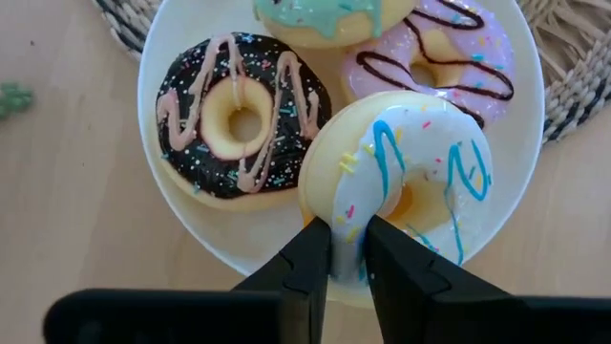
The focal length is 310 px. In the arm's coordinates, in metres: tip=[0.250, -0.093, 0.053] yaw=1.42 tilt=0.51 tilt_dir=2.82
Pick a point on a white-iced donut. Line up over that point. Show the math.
White-iced donut: at (410, 182)
Where the gripper would land: (337, 230)
Gap right in the picture ~ 0.024 m
Gap up in the picture ~ 0.016 m
Picture right, in the arm's axes = (cos(yaw), sin(yaw)) = (cos(1.42), sin(1.42)) = (0.150, 0.989)
Picture up, in the arm's axes = (-sin(yaw), cos(yaw)) = (-0.989, 0.150)
Move = gap right * picture right + gap up * picture up = 0.024 * (0.150, 0.989) + 0.016 * (-0.989, 0.150) = (-0.012, 0.026) m
Target = tip + move = (0.250, -0.093) + (-0.012, 0.026) = (0.238, -0.067) m
Distance to move = sqrt((-0.012)**2 + 0.026**2) = 0.029 m
Lined up to begin with (within 0.02 m)? 0.029 >= 0.02, so no
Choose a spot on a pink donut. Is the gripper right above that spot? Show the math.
Pink donut: at (449, 53)
Where the gripper would land: (337, 230)
Gap right in the picture ~ 0.056 m
Gap up in the picture ~ 0.078 m
Picture right, in the arm's axes = (cos(yaw), sin(yaw)) = (cos(1.42), sin(1.42)) = (0.150, 0.989)
Picture up, in the arm's axes = (-sin(yaw), cos(yaw)) = (-0.989, 0.150)
Move = gap right * picture right + gap up * picture up = 0.056 * (0.150, 0.989) + 0.078 * (-0.989, 0.150) = (-0.069, 0.067) m
Target = tip + move = (0.250, -0.093) + (-0.069, 0.067) = (0.181, -0.026) m
Distance to move = sqrt((-0.069)**2 + 0.067**2) = 0.096 m
Lined up (within 0.02 m)? 0.096 >= 0.02, so no
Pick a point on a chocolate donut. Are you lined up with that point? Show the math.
Chocolate donut: at (239, 114)
Where the gripper would land: (337, 230)
Gap right in the picture ~ -0.039 m
Gap up in the picture ~ 0.049 m
Picture right, in the arm's axes = (cos(yaw), sin(yaw)) = (cos(1.42), sin(1.42)) = (0.150, 0.989)
Picture up, in the arm's axes = (-sin(yaw), cos(yaw)) = (-0.989, 0.150)
Move = gap right * picture right + gap up * picture up = -0.039 * (0.150, 0.989) + 0.049 * (-0.989, 0.150) = (-0.054, -0.031) m
Target = tip + move = (0.250, -0.093) + (-0.054, -0.031) = (0.196, -0.124) m
Distance to move = sqrt((-0.054)**2 + (-0.031)**2) = 0.062 m
Lined up (within 0.02 m)? 0.062 >= 0.02, so no
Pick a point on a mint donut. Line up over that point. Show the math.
Mint donut: at (333, 14)
Where the gripper would land: (337, 230)
Gap right in the picture ~ -0.002 m
Gap up in the picture ~ 0.078 m
Picture right, in the arm's axes = (cos(yaw), sin(yaw)) = (cos(1.42), sin(1.42)) = (0.150, 0.989)
Picture up, in the arm's axes = (-sin(yaw), cos(yaw)) = (-0.989, 0.150)
Move = gap right * picture right + gap up * picture up = -0.002 * (0.150, 0.989) + 0.078 * (-0.989, 0.150) = (-0.077, 0.010) m
Target = tip + move = (0.250, -0.093) + (-0.077, 0.010) = (0.173, -0.083) m
Distance to move = sqrt((-0.077)**2 + 0.010**2) = 0.078 m
Lined up to begin with (within 0.02 m)? 0.078 >= 0.02, so no
